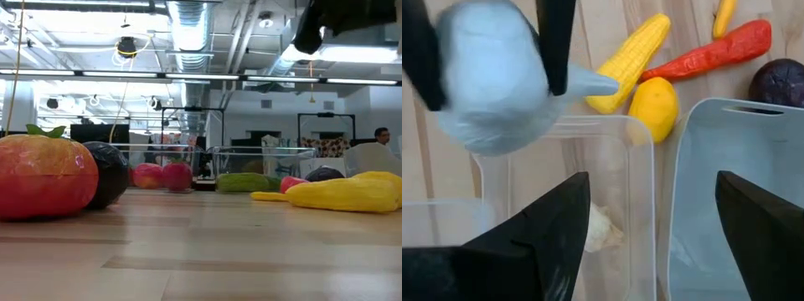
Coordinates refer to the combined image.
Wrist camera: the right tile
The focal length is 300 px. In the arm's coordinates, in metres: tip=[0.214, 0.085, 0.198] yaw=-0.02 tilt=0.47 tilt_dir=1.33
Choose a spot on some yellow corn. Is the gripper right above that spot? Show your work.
Yellow corn: at (628, 60)
Going straight down, the gripper lands at: (613, 171)
Error right in the picture: about 0.012 m
Error up in the picture: about 0.106 m
Picture right, in the arm's axes = (cos(yaw), sin(yaw)) = (cos(-0.02), sin(-0.02)) = (1.000, -0.020)
Picture up, in the arm's axes = (-sin(yaw), cos(yaw)) = (0.020, 1.000)
Move = error right * picture right + error up * picture up = 0.012 * (1.000, -0.020) + 0.106 * (0.020, 1.000) = (0.014, 0.106) m
New position = tip + move = (0.214, 0.085) + (0.014, 0.106) = (0.228, 0.191) m
Length of the move = sqrt(0.014^2 + 0.106^2) = 0.107 m
Lined up (within 0.02 m)? 0.107 >= 0.02, so no
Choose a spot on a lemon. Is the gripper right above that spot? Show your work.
Lemon: at (654, 109)
Going straight down, the gripper lands at: (613, 171)
Error right in the picture: about 0.035 m
Error up in the picture: about 0.058 m
Picture right, in the arm's axes = (cos(yaw), sin(yaw)) = (cos(-0.02), sin(-0.02)) = (1.000, -0.020)
Picture up, in the arm's axes = (-sin(yaw), cos(yaw)) = (0.020, 1.000)
Move = error right * picture right + error up * picture up = 0.035 * (1.000, -0.020) + 0.058 * (0.020, 1.000) = (0.036, 0.057) m
New position = tip + move = (0.214, 0.085) + (0.036, 0.057) = (0.250, 0.142) m
Length of the move = sqrt(0.036^2 + 0.057^2) = 0.067 m
Lined up (within 0.02 m)? 0.067 >= 0.02, so no
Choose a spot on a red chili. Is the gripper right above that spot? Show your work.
Red chili: at (708, 52)
Going straight down, the gripper lands at: (613, 171)
Error right in the picture: about 0.095 m
Error up in the picture: about 0.121 m
Picture right, in the arm's axes = (cos(yaw), sin(yaw)) = (cos(-0.02), sin(-0.02)) = (1.000, -0.020)
Picture up, in the arm's axes = (-sin(yaw), cos(yaw)) = (0.020, 1.000)
Move = error right * picture right + error up * picture up = 0.095 * (1.000, -0.020) + 0.121 * (0.020, 1.000) = (0.097, 0.119) m
New position = tip + move = (0.214, 0.085) + (0.097, 0.119) = (0.311, 0.204) m
Length of the move = sqrt(0.097^2 + 0.119^2) = 0.154 m
Lined up (within 0.02 m)? 0.154 >= 0.02, so no
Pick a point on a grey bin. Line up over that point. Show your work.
Grey bin: at (776, 161)
Going straight down, the gripper lands at: (613, 171)
Error right in the picture: about 0.179 m
Error up in the picture: about 0.011 m
Picture right, in the arm's axes = (cos(yaw), sin(yaw)) = (cos(-0.02), sin(-0.02)) = (1.000, -0.020)
Picture up, in the arm's axes = (-sin(yaw), cos(yaw)) = (0.020, 1.000)
Move = error right * picture right + error up * picture up = 0.179 * (1.000, -0.020) + 0.011 * (0.020, 1.000) = (0.179, 0.007) m
New position = tip + move = (0.214, 0.085) + (0.179, 0.007) = (0.393, 0.092) m
Length of the move = sqrt(0.179^2 + 0.007^2) = 0.179 m
Lined up before moving (within 0.02 m)? 0.179 >= 0.02, so no
